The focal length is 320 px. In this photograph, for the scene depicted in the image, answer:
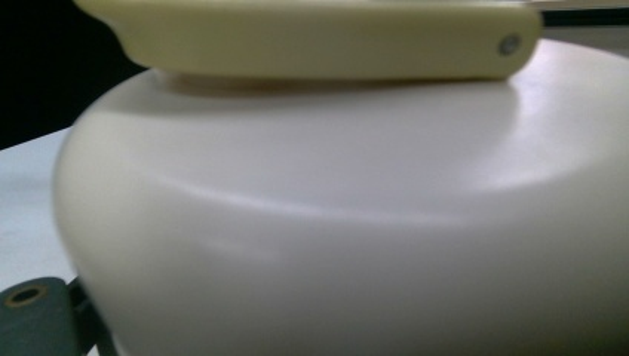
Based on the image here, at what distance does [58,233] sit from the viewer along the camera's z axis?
0.27 meters

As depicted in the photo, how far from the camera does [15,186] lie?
1.134 feet

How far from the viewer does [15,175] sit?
1.204ft

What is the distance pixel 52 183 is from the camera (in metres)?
0.34
